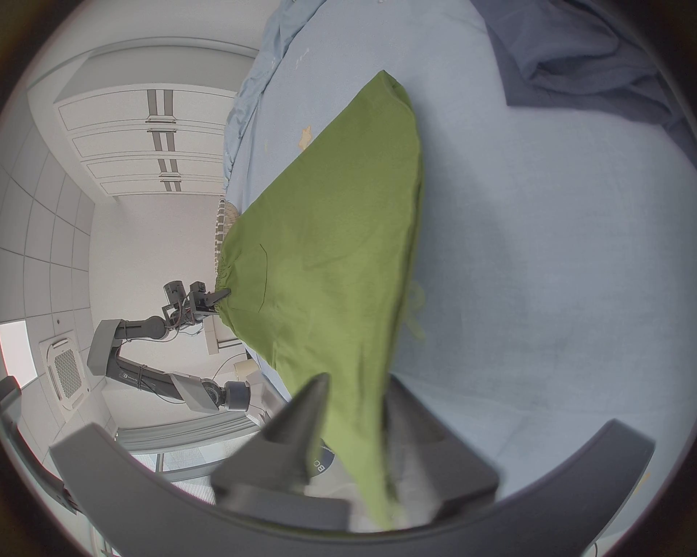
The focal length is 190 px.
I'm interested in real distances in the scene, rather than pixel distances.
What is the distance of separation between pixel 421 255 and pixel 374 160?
6.7cm

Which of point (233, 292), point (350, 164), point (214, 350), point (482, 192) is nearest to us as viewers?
point (482, 192)

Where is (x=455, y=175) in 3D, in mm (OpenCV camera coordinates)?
(59, -57, 86)

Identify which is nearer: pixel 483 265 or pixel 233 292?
pixel 483 265

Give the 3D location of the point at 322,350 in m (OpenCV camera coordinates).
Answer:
(-0.023, 0.067, 0.170)

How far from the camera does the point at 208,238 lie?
2082mm

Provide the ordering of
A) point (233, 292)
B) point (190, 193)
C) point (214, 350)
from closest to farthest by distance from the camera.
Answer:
point (233, 292), point (190, 193), point (214, 350)

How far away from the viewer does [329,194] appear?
0.149 m

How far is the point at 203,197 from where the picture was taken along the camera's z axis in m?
1.974

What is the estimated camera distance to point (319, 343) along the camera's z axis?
0.175 m

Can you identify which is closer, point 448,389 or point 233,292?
point 448,389

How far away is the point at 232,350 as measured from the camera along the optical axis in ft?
9.563

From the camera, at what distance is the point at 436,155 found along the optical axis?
0.091 metres

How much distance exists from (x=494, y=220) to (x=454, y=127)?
5.9 centimetres

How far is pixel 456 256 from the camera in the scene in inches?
3.60

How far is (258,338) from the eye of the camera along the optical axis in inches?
11.67

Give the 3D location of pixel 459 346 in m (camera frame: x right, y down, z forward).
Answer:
(0.062, 0.037, 0.092)

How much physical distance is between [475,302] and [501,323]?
17mm

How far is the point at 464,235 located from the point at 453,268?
0.060 ft

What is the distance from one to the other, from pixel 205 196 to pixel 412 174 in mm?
2897

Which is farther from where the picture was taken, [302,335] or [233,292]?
[233,292]

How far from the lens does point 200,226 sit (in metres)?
2.030

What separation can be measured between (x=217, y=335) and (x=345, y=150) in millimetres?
3588
